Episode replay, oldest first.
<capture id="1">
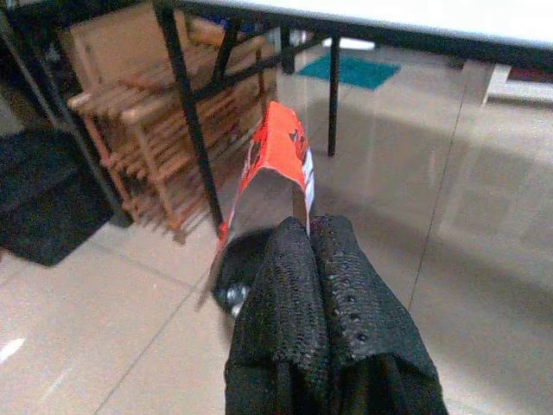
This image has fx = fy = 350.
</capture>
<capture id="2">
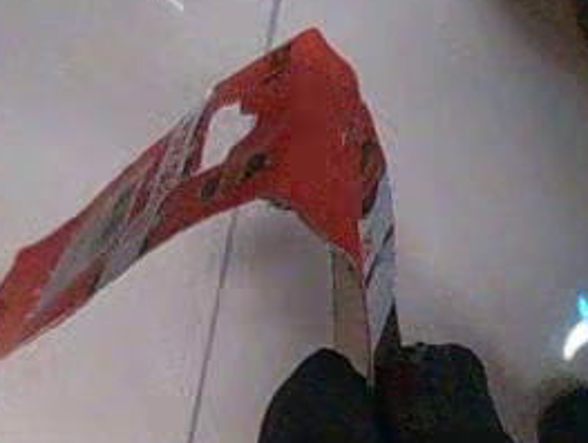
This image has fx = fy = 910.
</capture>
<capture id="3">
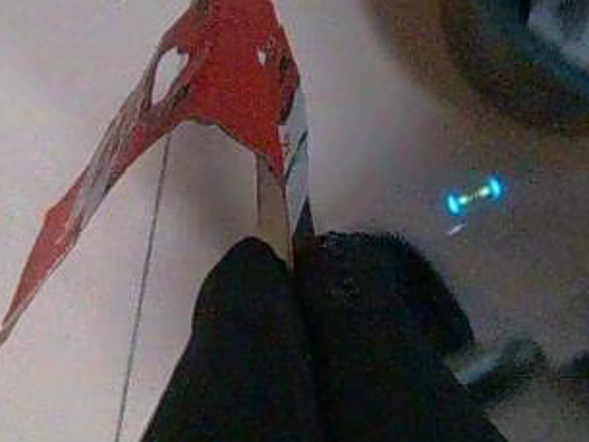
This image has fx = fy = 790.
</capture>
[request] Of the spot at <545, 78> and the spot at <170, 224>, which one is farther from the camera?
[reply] The spot at <170, 224>
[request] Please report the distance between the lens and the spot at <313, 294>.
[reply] 8.1 cm
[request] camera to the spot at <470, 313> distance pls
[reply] 61.9 cm
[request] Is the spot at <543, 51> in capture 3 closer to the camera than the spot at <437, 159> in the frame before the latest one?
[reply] Yes
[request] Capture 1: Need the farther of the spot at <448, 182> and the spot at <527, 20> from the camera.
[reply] The spot at <448, 182>
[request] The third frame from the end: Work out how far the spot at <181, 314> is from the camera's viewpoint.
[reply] 94.0 cm
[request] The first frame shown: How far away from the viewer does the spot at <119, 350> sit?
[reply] 87.9 cm
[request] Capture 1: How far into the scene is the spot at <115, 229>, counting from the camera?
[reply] 115.8 cm
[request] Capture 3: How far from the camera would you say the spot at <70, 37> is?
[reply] 62.2 cm
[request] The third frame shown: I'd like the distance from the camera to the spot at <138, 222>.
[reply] 62.2 cm
